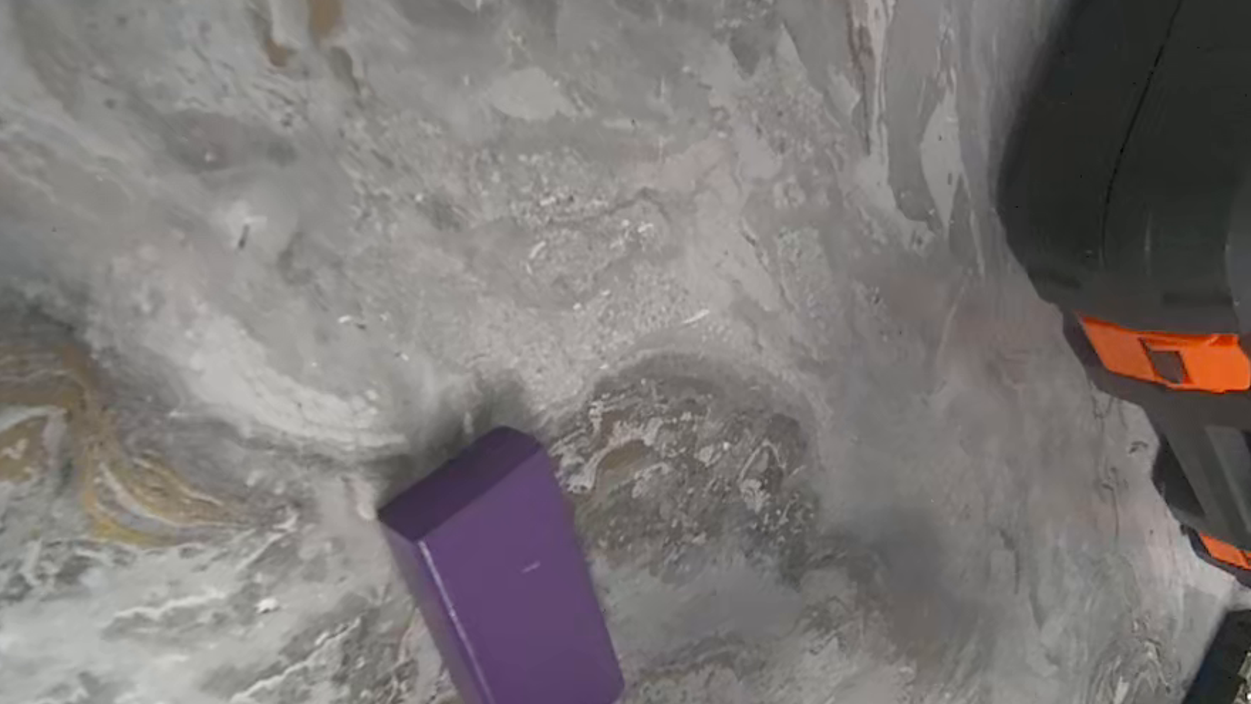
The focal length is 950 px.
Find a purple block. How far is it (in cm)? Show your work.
Pixel: (478, 526)
Edges: (436, 641), (589, 571)
Span in pixels = √((589 − 436)² + (641 − 571)²) = 168 px
Real span ≈ 3.1 cm
Depth = focal length × real span / span in pixels = 950 × 3.1 / 168 = 17.5 cm
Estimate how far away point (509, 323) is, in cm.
17.7
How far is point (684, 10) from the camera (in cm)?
18.9
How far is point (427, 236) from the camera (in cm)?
16.1
